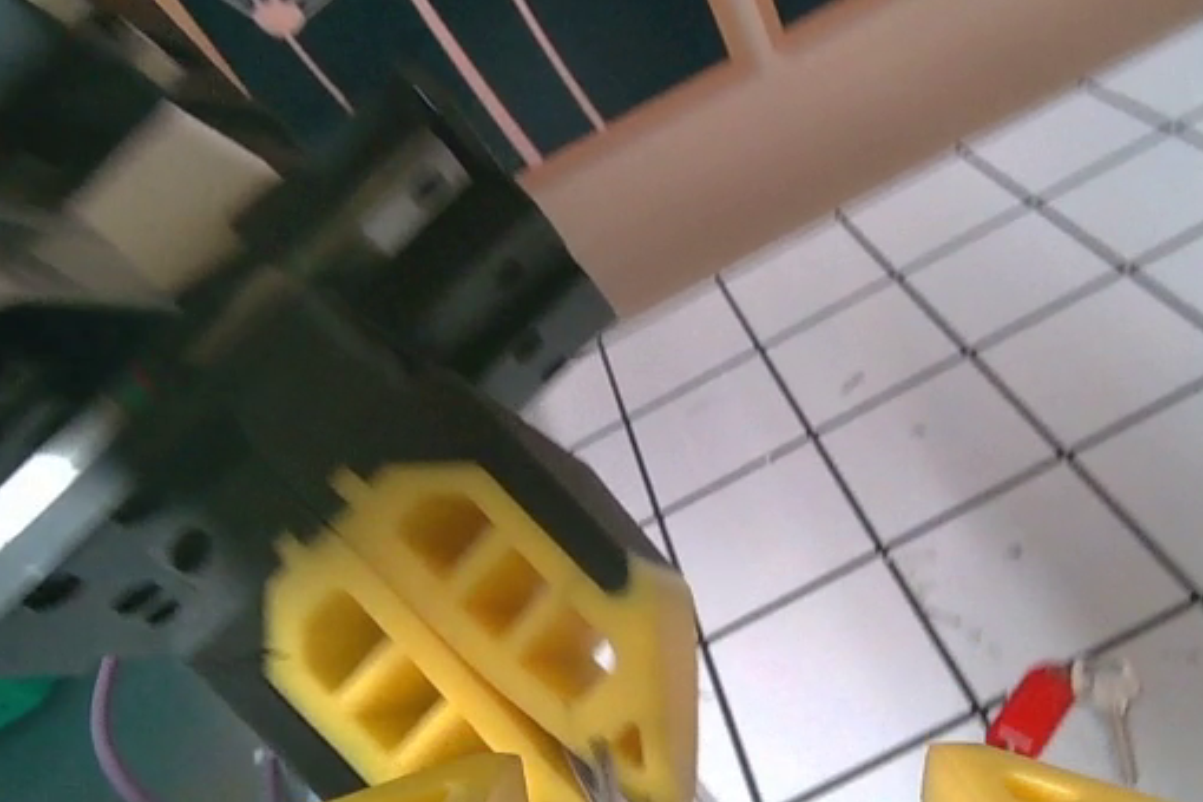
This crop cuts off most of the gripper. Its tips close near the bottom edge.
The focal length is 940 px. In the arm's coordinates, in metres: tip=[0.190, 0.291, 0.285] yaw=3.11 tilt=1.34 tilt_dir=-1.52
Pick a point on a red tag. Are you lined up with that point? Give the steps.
Red tag: pixel (1041, 701)
Spot straight below the gripper: below the image
Gap right in the image: about 0.039 m
Gap up in the image: about 0.169 m
Image right, in the arm's axes = (cos(yaw), sin(yaw)) = (cos(3.11), sin(3.11)) = (-1.000, 0.032)
Image up, in the arm's axes = (-sin(yaw), cos(yaw)) = (-0.032, -1.000)
Move = gap right * image right + gap up * image up = 0.039 * (-1.000, 0.032) + 0.169 * (-0.032, -1.000) = (-0.044, -0.168) m
Goal = tip + move = (0.190, 0.291) + (-0.044, -0.168) = (0.146, 0.123) m
Distance to move = sqrt((-0.044)^2 + (-0.168)^2) = 0.174 m
Lined up (within 0.02 m)? 0.174 >= 0.02, so no
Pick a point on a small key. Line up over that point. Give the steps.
Small key: pixel (1109, 685)
Spot straight below the gripper: below the image
Gap right in the image: about 0.066 m
Gap up in the image: about 0.170 m
Image right, in the arm's axes = (cos(yaw), sin(yaw)) = (cos(3.11), sin(3.11)) = (-1.000, 0.032)
Image up, in the arm's axes = (-sin(yaw), cos(yaw)) = (-0.032, -1.000)
Move = gap right * image right + gap up * image up = 0.066 * (-1.000, 0.032) + 0.170 * (-0.032, -1.000) = (-0.071, -0.168) m
Goal = tip + move = (0.190, 0.291) + (-0.071, -0.168) = (0.119, 0.123) m
Distance to move = sqrt((-0.071)^2 + (-0.168)^2) = 0.182 m
Already lined up (within 0.02 m)? 0.182 >= 0.02, so no
